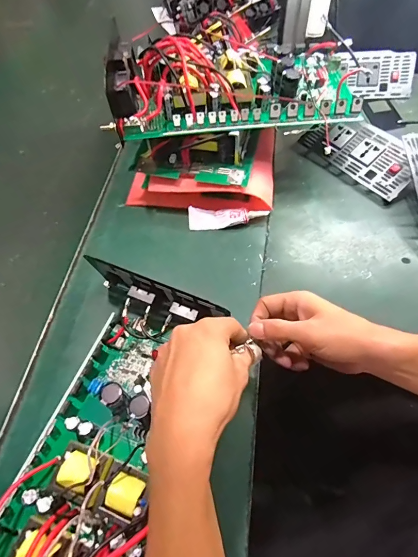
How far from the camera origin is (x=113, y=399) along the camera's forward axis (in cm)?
34.4

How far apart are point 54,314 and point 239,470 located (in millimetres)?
308

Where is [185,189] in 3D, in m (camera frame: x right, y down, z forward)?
(-0.036, -0.137, 0.498)

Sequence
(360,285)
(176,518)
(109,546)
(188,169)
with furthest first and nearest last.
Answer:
(188,169) → (360,285) → (109,546) → (176,518)

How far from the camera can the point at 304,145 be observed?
575 mm

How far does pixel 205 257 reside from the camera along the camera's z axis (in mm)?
486

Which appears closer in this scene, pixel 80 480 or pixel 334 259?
pixel 80 480

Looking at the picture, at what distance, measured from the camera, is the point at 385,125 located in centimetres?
60.7

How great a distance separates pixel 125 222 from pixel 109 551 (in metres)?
0.404

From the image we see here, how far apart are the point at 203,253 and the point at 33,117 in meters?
0.593

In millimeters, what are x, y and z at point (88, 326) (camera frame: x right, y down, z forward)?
(-160, 64, 431)

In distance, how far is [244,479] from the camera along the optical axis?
1.126 feet

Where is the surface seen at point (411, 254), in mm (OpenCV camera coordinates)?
(287, -35, 461)

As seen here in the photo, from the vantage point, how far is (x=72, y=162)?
1.882 feet

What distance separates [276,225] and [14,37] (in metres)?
1.194

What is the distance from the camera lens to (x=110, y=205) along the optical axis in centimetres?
54.4

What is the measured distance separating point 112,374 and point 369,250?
38.8 cm

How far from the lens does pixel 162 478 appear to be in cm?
21.7

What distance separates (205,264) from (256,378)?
17.7 cm

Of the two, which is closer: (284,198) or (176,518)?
(176,518)

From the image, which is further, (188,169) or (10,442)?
(188,169)

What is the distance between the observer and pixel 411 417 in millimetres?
507

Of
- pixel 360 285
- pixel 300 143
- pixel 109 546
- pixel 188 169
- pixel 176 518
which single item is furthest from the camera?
pixel 300 143
